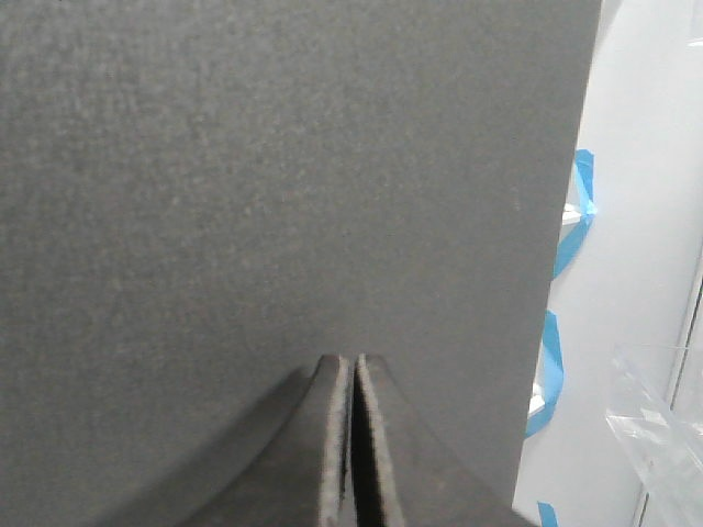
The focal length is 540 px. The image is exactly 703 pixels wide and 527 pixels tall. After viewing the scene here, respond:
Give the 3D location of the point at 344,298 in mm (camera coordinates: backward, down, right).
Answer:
(-139, 14, -2)

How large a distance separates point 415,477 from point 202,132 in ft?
0.23

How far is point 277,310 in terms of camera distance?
0.12 metres

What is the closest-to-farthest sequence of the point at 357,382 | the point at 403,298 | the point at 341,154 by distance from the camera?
the point at 357,382 → the point at 341,154 → the point at 403,298

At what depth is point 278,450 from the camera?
0.08 meters

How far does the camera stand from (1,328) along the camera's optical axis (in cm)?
8.5

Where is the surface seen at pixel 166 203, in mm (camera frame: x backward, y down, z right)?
(-99, -7, -34)

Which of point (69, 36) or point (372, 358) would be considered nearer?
point (69, 36)

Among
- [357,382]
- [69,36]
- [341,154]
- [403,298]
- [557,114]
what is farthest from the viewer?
[557,114]

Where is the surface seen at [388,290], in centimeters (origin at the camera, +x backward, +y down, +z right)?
(-15.3, 1.4, 1.0)

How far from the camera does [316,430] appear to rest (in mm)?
83

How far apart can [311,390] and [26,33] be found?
0.07 m

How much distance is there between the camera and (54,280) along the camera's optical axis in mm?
89

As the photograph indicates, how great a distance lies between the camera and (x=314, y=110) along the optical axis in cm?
12.1

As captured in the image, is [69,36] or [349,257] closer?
[69,36]

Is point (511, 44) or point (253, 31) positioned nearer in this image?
point (253, 31)

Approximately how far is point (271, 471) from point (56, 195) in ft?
0.18

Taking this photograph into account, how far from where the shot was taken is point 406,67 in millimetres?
140

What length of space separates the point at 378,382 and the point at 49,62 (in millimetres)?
76

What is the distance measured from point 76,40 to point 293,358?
0.08m

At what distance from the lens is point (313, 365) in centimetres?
13.5

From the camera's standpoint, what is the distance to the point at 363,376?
104 mm

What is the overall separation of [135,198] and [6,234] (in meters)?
0.02
